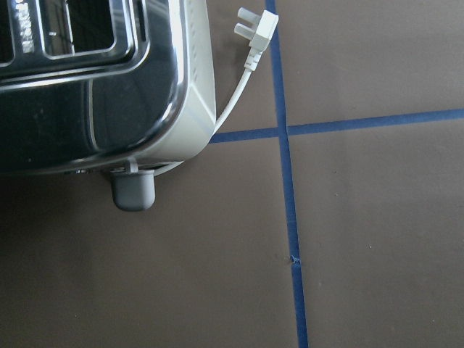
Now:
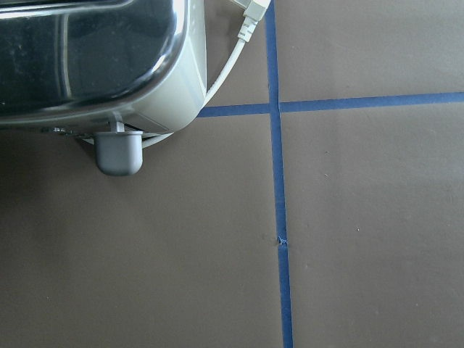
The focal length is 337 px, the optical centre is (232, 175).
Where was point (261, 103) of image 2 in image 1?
[269, 127]
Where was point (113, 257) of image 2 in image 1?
[134, 278]
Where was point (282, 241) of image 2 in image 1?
[295, 259]
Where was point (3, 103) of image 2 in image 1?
[29, 159]
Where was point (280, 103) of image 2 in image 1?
[288, 126]
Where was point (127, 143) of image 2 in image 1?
[141, 182]
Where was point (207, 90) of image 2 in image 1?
[217, 118]
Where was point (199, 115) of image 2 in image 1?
[211, 141]
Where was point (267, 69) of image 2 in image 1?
[274, 94]
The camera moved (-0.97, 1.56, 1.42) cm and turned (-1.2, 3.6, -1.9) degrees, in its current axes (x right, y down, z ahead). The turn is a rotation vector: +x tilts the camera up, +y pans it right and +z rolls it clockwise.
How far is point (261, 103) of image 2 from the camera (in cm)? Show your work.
Same point in image 1: (269, 127)
Lens distortion: small
Corrected for the turn = (269, 127) rotated by (1.2, -3.6, 1.9) degrees = (249, 121)
Disparity in y = 121 - 103 = 18 px
Pixels from centre = 121 - 175 = -54 px
Depth = (focal length × move down - pixels from centre × move ahead) / disparity = (337 × 1.56 - (-54) × 1.42) / 18 = (525.72 - (-76.68)) / 18 = 602.4 / 18 = 33.5 cm
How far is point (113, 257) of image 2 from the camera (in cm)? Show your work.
Same point in image 1: (134, 278)
Lens distortion: small
Corrected for the turn = (134, 278) rotated by (1.2, -3.6, 1.9) degrees = (108, 269)
Disparity in y = 269 - 257 = 12 px
Pixels from centre = 269 - 175 = 94 px
Depth = (focal length × move down - pixels from centre × move ahead) / disparity = (337 × 1.56 - 94 × 1.42) / 12 = (525.72 - 133.48) / 12 = 392.24 / 12 = 32.7 cm
